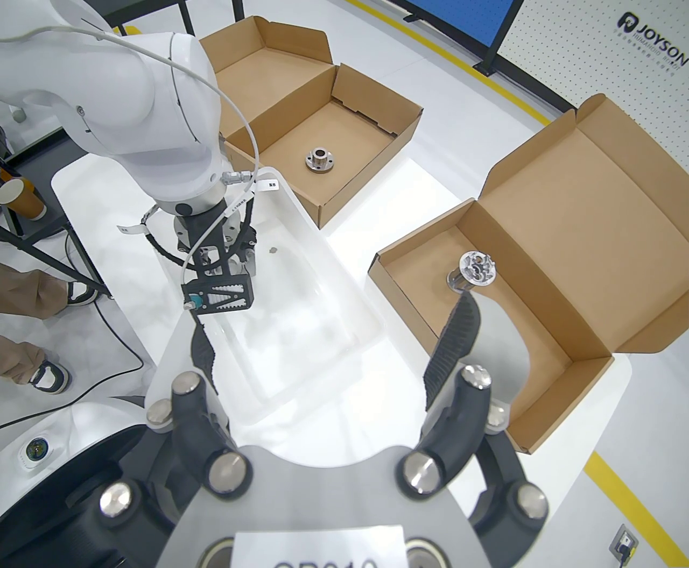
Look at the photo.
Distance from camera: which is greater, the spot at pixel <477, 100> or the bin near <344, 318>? The spot at pixel <477, 100>.
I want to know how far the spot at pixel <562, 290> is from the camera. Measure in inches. 14.7 in.
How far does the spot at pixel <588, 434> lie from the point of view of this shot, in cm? 36.5 cm.
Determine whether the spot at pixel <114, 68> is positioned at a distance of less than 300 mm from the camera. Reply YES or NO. YES.
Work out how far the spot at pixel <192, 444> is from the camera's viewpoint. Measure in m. 0.064 m.
